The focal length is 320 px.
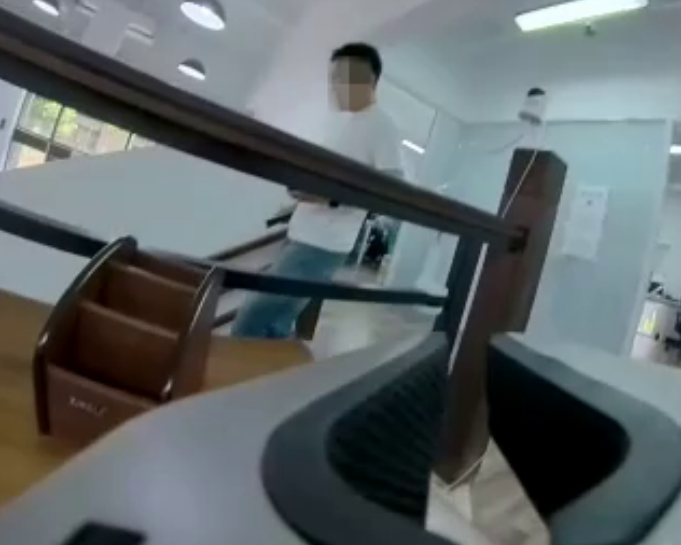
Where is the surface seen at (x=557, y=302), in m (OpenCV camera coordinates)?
(1.861, 0.369, 2.510)

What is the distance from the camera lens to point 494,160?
128.98 inches

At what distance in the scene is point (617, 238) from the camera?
2.036 metres

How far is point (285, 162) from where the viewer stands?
51.4 cm

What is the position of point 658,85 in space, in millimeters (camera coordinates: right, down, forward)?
(2733, -1573, 1598)

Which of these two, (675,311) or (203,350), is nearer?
(203,350)

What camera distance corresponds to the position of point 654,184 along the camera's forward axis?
173.9 centimetres

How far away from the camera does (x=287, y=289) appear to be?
2.032 feet

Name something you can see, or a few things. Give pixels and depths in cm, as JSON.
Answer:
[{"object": "black railing", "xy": [210, 151], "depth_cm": 47.6}]

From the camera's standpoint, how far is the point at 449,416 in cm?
105.8

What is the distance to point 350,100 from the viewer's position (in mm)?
1281

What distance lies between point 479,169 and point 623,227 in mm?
1881

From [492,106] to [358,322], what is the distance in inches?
117.17

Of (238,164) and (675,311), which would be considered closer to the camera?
(238,164)

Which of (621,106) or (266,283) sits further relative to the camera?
(621,106)

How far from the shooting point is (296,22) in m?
4.521

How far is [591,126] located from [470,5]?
1.947 meters

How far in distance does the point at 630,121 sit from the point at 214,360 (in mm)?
3331
